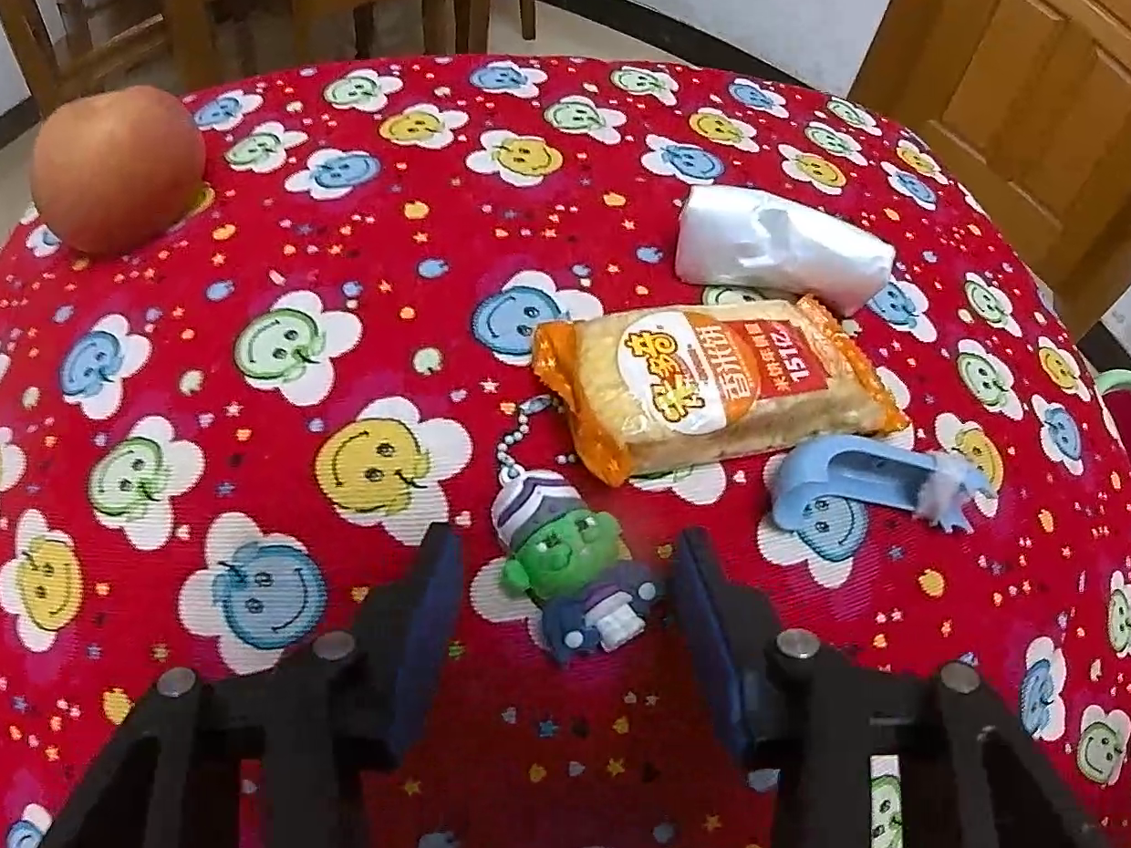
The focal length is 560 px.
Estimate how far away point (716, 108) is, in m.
0.261
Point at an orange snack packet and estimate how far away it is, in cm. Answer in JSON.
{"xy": [658, 389], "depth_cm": 13.0}
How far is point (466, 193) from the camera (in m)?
0.193
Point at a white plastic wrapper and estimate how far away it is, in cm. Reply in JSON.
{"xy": [740, 237], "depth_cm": 16.6}
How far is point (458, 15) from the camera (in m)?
1.151
